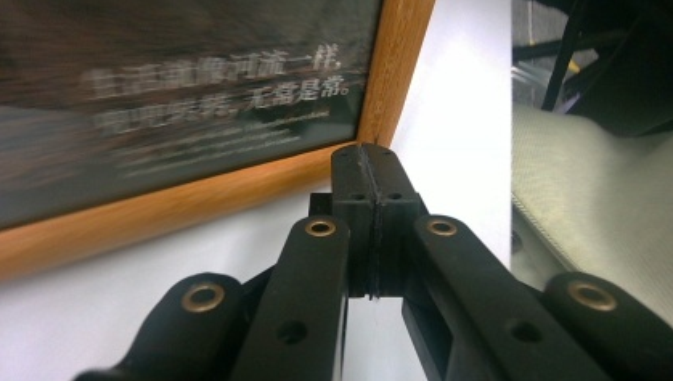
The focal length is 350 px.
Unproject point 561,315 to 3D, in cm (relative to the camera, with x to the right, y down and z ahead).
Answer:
(3.7, 2.1, 5.7)

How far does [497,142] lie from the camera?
0.163m

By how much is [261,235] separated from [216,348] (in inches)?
2.59

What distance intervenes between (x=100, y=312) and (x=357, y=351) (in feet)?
0.251

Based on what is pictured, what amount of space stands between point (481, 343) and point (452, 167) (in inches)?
4.35

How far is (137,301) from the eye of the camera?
100mm

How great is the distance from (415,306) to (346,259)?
0.081ft

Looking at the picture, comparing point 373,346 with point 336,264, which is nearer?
point 336,264

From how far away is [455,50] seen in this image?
0.585ft

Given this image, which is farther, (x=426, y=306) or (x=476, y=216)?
(x=476, y=216)

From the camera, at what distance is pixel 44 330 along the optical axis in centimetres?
9.2

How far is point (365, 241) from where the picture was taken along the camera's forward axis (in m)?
0.085

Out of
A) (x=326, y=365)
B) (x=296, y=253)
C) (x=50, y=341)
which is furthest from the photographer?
(x=50, y=341)

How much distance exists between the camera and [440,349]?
67mm

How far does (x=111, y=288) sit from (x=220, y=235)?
0.033 m

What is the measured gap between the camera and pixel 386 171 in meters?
0.098

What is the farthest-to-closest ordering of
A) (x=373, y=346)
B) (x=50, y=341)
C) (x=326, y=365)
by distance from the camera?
(x=373, y=346)
(x=50, y=341)
(x=326, y=365)

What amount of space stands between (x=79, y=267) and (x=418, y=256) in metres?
0.095

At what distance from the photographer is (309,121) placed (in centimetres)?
10.4

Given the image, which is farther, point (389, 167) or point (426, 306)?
point (389, 167)

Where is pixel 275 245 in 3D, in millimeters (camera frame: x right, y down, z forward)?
(-20, 18, 116)

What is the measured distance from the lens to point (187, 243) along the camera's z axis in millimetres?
110

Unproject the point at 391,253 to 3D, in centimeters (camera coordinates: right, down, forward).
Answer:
(1.3, 1.5, 8.5)
